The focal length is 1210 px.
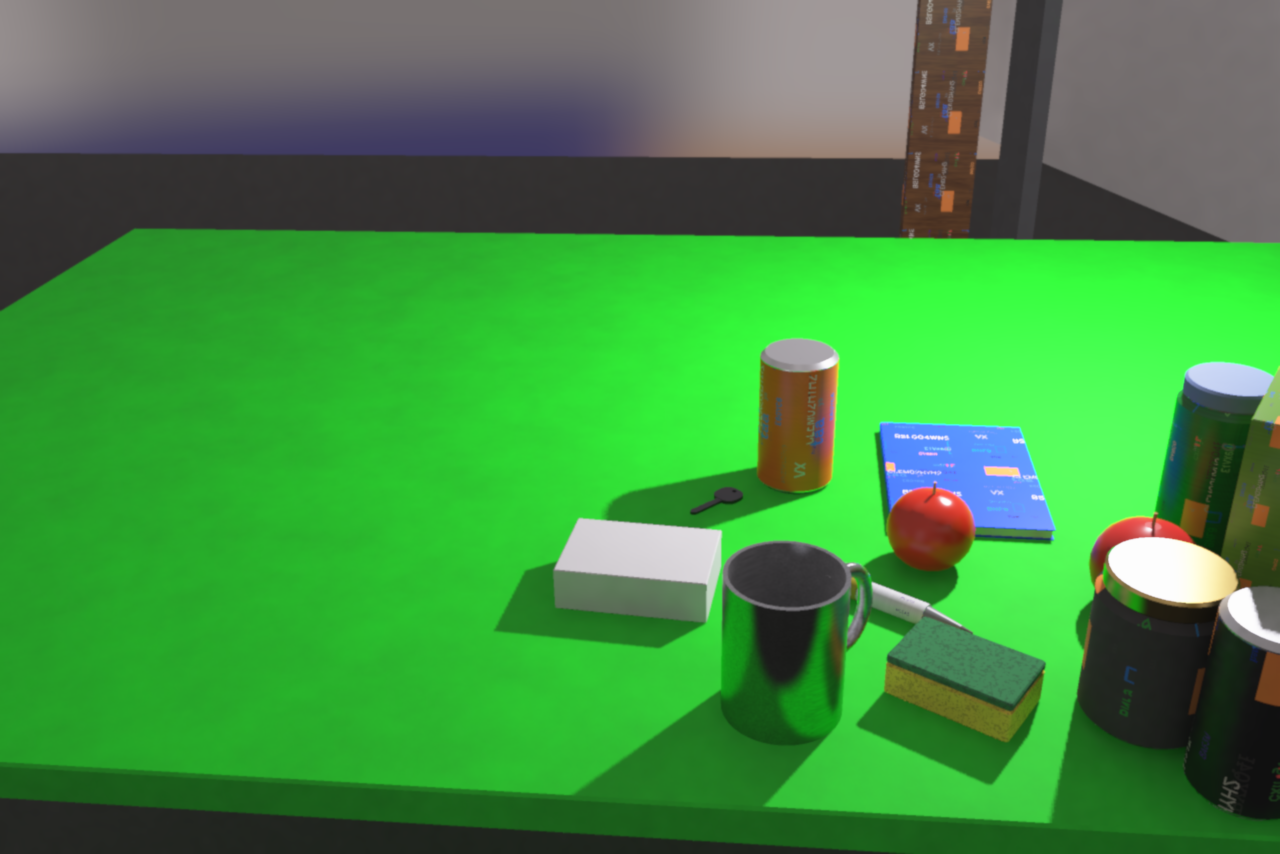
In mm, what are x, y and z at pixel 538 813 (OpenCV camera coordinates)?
(-61, 233, 733)

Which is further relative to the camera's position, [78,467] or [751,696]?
[78,467]

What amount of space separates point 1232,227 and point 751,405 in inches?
135.96

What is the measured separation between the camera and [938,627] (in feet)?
2.692

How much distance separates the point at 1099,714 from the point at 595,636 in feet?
1.114

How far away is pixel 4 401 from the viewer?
1.260m

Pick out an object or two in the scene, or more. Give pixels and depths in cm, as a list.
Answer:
- marker (903, 606): 87.4 cm
- box (639, 570): 88.6 cm

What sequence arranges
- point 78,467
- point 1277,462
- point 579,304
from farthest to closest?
point 579,304
point 78,467
point 1277,462

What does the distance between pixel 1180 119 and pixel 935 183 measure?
226.7 cm

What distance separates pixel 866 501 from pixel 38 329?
1014 millimetres

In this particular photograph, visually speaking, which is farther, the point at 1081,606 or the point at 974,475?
the point at 974,475

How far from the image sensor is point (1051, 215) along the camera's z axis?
438.9 cm

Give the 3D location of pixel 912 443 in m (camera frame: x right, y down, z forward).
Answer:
(0.250, 0.015, 1.115)

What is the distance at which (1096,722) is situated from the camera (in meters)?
0.766

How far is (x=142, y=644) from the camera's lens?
87.2 cm

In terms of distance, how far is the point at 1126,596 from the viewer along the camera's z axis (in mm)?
724

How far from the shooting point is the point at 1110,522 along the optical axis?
1001mm

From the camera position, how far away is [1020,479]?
1049 mm
